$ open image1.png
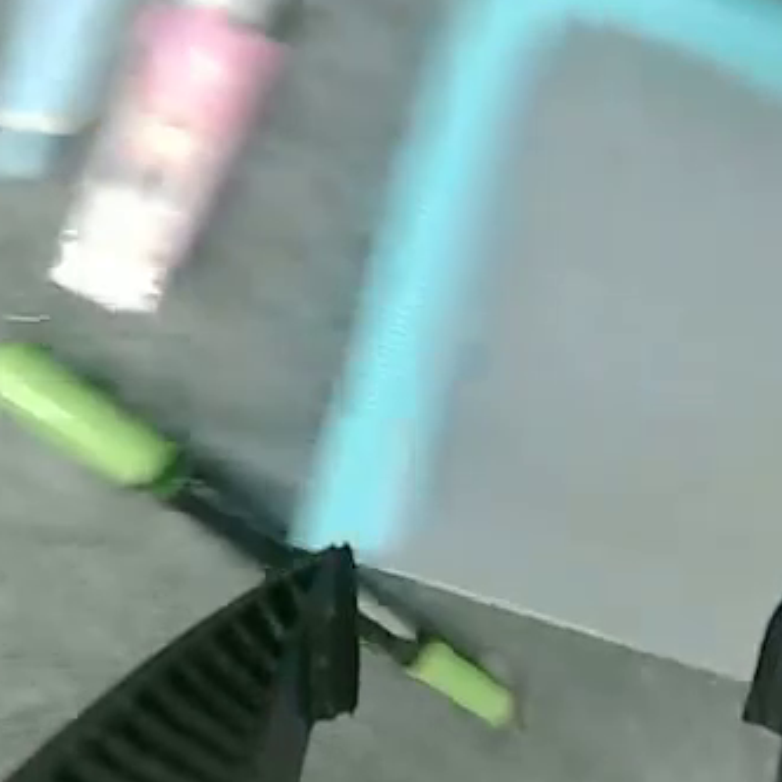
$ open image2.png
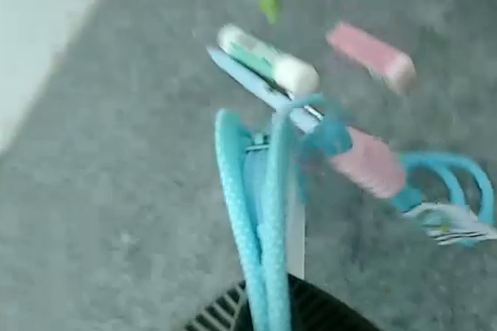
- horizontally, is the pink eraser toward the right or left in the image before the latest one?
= left
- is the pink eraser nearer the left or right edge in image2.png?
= right
